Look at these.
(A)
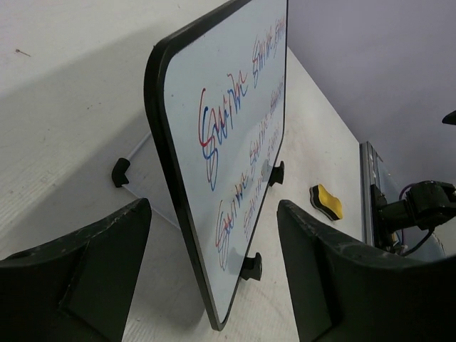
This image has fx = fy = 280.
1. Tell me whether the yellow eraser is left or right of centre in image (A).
right
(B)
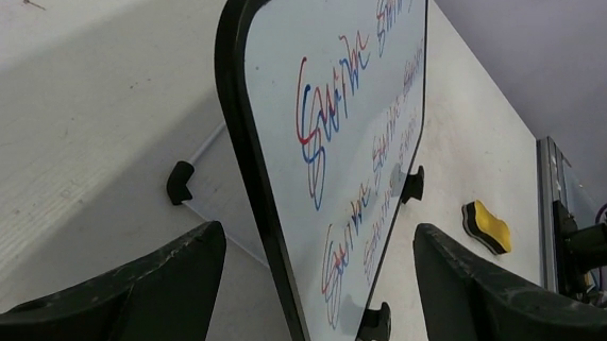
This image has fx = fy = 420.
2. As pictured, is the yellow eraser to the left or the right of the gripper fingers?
right
